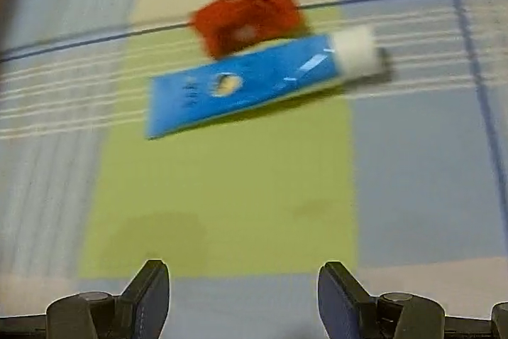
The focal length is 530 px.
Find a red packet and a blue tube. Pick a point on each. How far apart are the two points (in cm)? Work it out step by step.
Red packet: at (250, 15), depth ~ 30.8 cm
Blue tube: at (245, 85), depth ~ 29.5 cm
Gap across the image ~ 4.3 cm
Depth gap = 30.8 - 29.5 = 1.3 cm
Distance = sqrt(gap across the image**2 + depth gap**2) = sqrt(4.3**2 + 1.3**2) = 4.5 cm
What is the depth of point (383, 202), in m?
0.248
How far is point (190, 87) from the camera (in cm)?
31.0
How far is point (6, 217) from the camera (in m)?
0.301
